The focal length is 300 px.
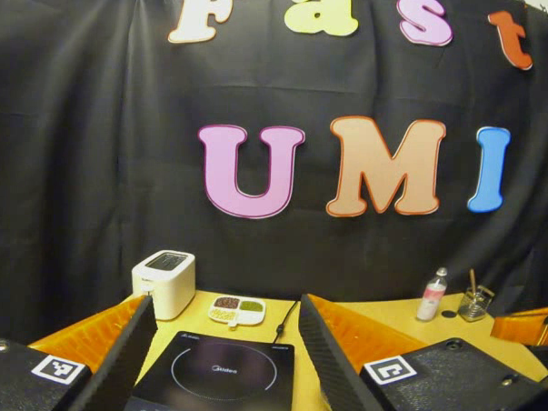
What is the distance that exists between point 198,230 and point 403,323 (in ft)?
2.264

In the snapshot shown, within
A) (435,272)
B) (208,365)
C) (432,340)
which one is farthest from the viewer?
(435,272)

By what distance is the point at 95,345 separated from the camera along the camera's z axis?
8.9cm

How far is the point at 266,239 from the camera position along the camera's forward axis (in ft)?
2.711

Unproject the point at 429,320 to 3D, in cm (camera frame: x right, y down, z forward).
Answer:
(48.2, 40.8, 73.4)

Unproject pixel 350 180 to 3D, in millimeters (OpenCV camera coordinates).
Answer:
(209, -72, 771)

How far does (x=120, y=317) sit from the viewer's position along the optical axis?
0.390ft

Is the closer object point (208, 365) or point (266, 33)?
point (208, 365)

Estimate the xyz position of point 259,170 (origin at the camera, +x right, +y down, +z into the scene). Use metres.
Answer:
(-0.039, -0.108, 0.787)

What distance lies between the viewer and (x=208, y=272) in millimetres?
860

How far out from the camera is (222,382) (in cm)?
43.5

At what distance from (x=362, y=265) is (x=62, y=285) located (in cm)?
87.6

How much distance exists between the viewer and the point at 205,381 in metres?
0.431

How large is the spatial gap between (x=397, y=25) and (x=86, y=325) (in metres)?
0.984

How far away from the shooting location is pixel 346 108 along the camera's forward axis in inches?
29.11

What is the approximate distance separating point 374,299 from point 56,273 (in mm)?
954

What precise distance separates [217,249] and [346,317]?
2.427ft

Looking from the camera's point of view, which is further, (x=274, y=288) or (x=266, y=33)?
(x=274, y=288)

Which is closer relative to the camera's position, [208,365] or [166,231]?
[208,365]

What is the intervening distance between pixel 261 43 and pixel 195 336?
0.883 meters

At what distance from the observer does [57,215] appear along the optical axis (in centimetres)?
63.4

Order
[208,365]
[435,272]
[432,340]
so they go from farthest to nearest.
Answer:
1. [435,272]
2. [432,340]
3. [208,365]

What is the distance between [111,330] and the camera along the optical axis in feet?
0.347
